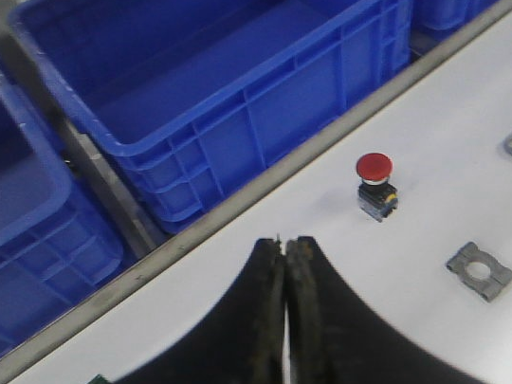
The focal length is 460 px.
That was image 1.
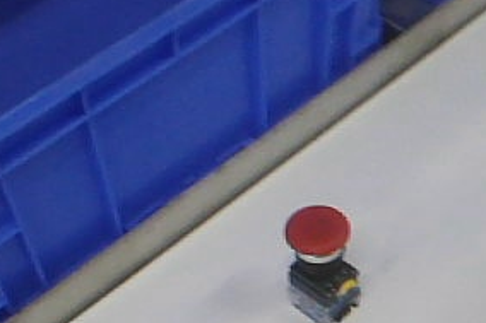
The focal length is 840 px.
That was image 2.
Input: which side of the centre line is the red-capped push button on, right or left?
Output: right
